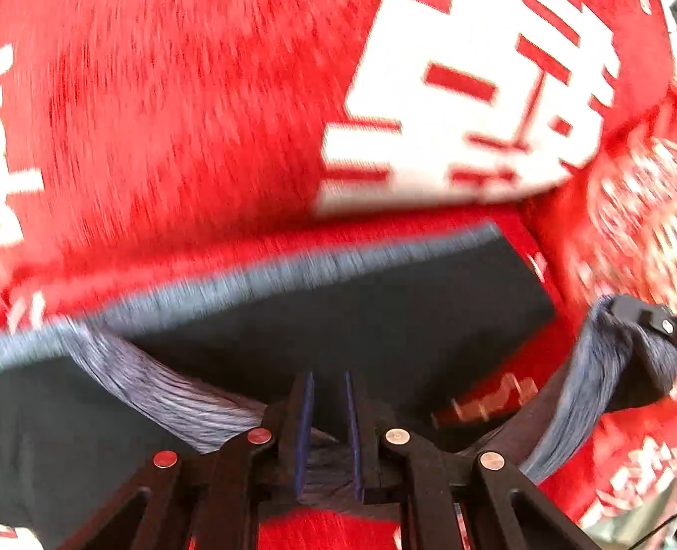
What's the distance from my viewpoint to the surface at (427, 398)? Answer: It's 20.8 cm away.
At which pixel can you see the pants, and how far away, in centimetres? Answer: (350, 311), 22.3 cm
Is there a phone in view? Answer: no
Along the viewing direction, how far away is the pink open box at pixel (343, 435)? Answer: I don't see a pink open box.
Please tell me the depth of the surface at (121, 319) as seen from the camera. Answer: I'd estimate 18.8 cm.
